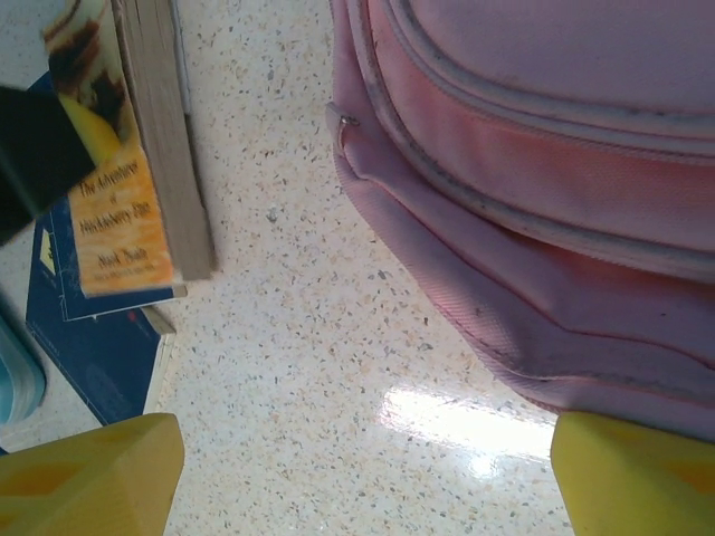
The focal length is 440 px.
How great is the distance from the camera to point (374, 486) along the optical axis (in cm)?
22.5

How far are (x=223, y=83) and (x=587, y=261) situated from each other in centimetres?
21.1

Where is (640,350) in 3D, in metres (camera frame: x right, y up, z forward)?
(0.064, -0.018, 0.098)

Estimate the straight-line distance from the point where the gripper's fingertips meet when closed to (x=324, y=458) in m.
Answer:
0.164

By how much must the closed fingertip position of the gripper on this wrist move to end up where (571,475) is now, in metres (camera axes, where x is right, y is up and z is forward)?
(0.041, -0.006, -0.007)

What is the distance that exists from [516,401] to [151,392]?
0.258m

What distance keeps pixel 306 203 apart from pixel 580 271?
0.142 m

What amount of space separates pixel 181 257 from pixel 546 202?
0.657 feet

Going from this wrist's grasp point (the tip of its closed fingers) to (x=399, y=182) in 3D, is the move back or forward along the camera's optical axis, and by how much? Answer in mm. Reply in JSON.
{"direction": "forward", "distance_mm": 32}

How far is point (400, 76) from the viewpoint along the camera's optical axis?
0.129m

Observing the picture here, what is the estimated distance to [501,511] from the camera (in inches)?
7.46

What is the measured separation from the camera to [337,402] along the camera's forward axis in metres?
0.230

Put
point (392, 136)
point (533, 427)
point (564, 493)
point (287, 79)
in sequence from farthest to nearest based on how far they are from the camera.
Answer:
1. point (287, 79)
2. point (533, 427)
3. point (392, 136)
4. point (564, 493)

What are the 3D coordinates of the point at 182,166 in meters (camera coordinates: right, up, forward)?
(-0.101, 0.061, 0.250)

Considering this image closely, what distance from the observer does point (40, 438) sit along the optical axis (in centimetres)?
45.1

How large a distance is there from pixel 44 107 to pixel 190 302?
133mm

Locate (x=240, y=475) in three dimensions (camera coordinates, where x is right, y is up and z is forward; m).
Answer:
(-0.077, -0.132, 0.282)

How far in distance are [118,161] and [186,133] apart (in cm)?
4.0

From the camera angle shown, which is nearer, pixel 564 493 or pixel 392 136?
pixel 564 493

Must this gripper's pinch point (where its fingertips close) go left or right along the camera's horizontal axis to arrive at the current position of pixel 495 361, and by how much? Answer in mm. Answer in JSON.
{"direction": "right", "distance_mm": 32}

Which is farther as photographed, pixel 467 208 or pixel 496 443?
pixel 496 443

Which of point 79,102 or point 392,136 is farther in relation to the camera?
point 79,102

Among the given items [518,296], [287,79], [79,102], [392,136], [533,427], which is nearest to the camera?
[518,296]

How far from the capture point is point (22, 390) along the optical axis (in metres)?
0.403

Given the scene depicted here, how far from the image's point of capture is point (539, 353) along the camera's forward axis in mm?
103

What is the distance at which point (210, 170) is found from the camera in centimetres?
25.7

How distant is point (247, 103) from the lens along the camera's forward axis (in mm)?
234
